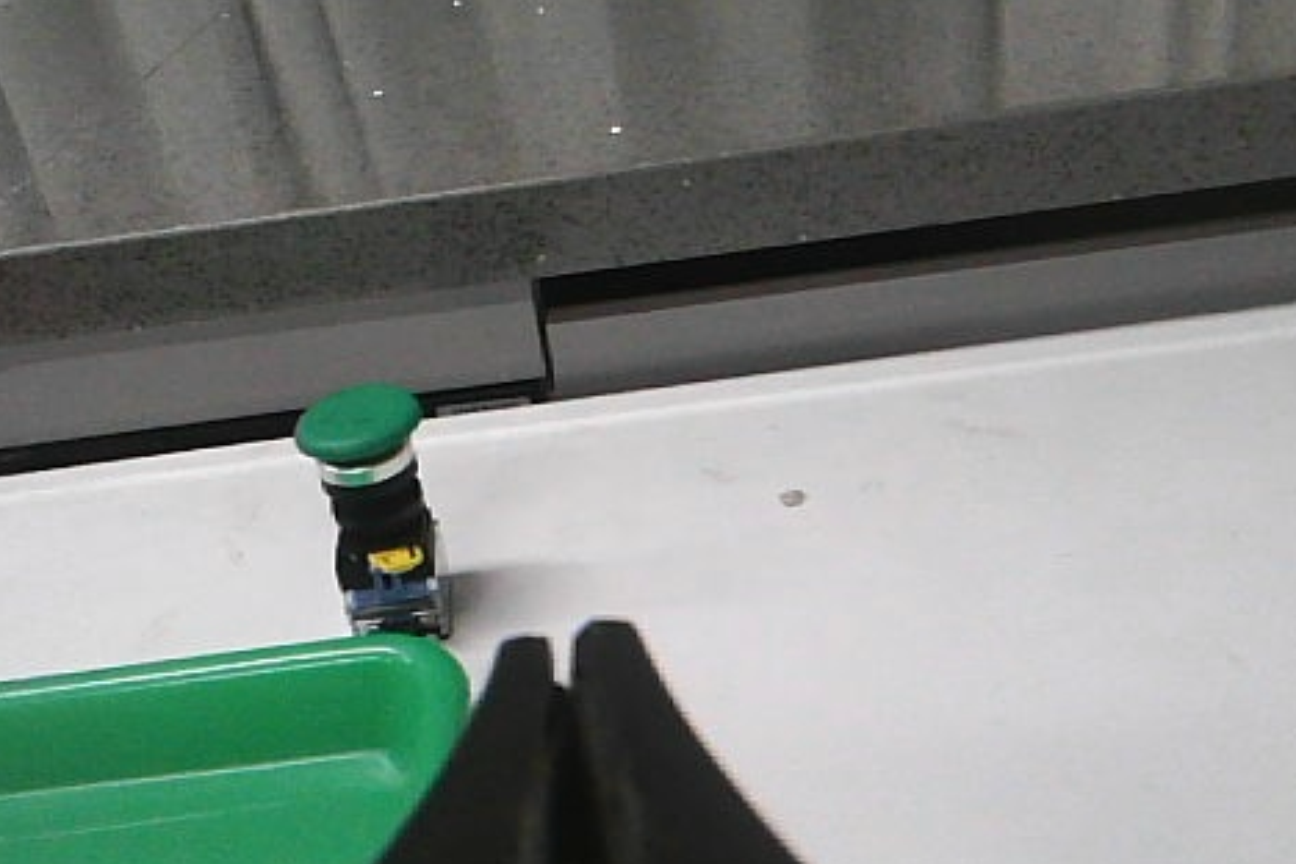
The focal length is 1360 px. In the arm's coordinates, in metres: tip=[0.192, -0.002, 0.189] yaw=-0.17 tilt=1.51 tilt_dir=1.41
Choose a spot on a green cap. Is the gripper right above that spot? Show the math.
Green cap: at (361, 422)
Where the gripper would land: below the image
Gap right in the image: about -0.078 m
Gap up in the image: about 0.270 m
Image right, in the arm's axes = (cos(yaw), sin(yaw)) = (cos(-0.17), sin(-0.17)) = (0.986, -0.169)
Image up, in the arm's axes = (-sin(yaw), cos(yaw)) = (0.169, 0.986)
Move = gap right * image right + gap up * image up = -0.078 * (0.986, -0.169) + 0.270 * (0.169, 0.986) = (-0.031, 0.279) m
Goal = tip + move = (0.192, -0.002) + (-0.031, 0.279) = (0.161, 0.277) m
Length of the move = sqrt((-0.031)^2 + 0.279^2) = 0.281 m
Lined up (within 0.02 m)? 0.281 >= 0.02, so no
